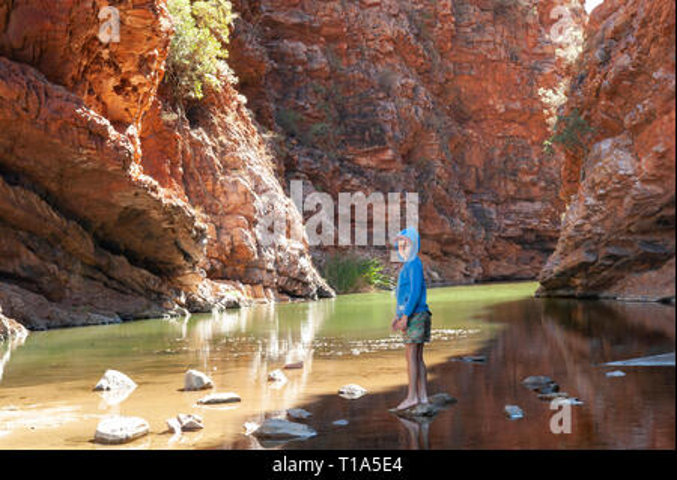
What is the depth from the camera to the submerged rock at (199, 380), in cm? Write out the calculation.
Opposite edges: (183, 382), (213, 382)
Physical size parallel to the image plane ≈ 31.8 cm
Size in the image = 213 − 183 = 30 px
Focal length ≈ 670 px
Depth = focal length × physical size ÷ size in the image = 670 × 31.8 ÷ 30 = 710.2 cm
